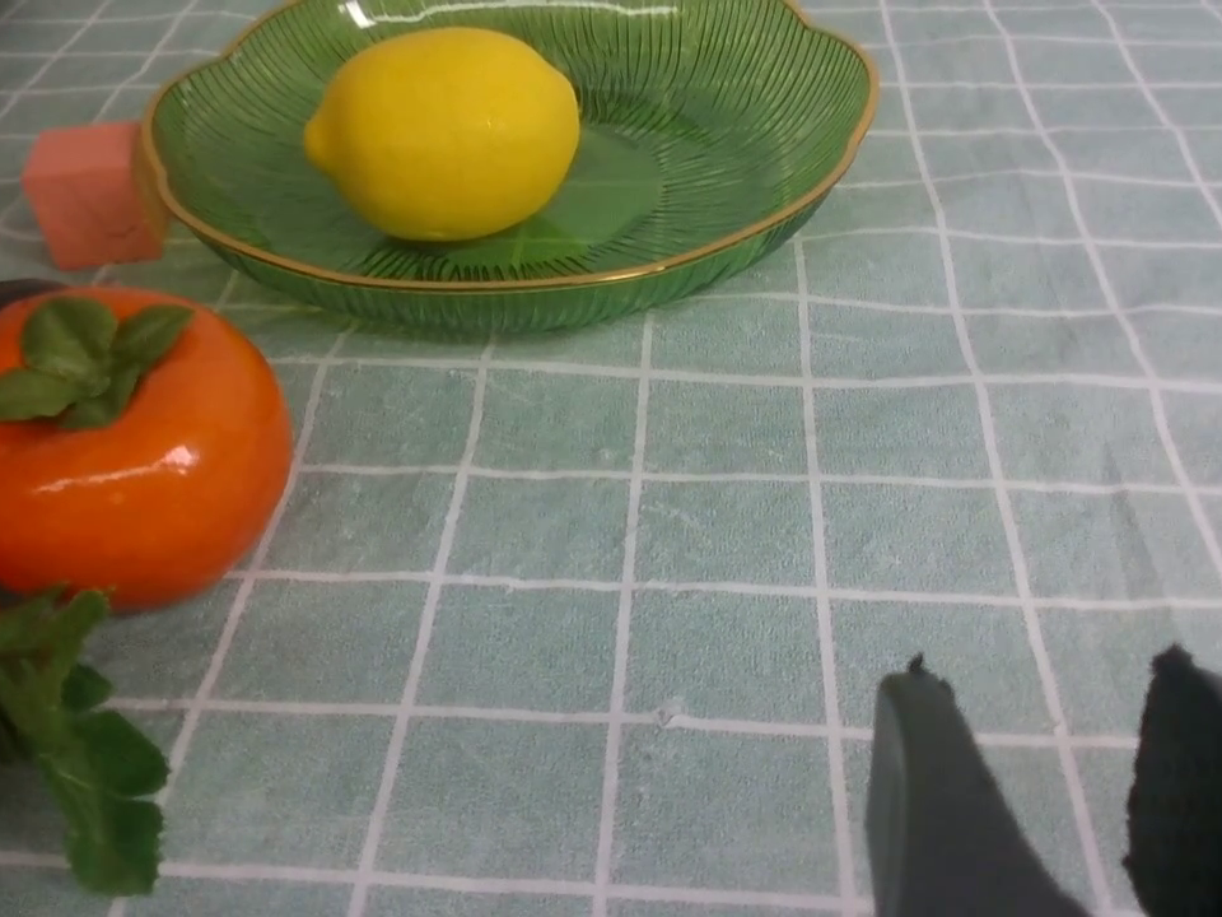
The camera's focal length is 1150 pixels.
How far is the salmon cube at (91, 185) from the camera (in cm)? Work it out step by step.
True size ≈ 4.7 cm
Opposite edges: (84, 126), (102, 265)
Size in pixels = √((102 − 84)² + (265 − 126)²) = 140 px
Distance = focal length × true size / size in pixels = 1150 × 4.7 / 140 = 38.6 cm
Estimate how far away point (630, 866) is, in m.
0.238
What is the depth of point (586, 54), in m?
0.479
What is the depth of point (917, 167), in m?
0.438
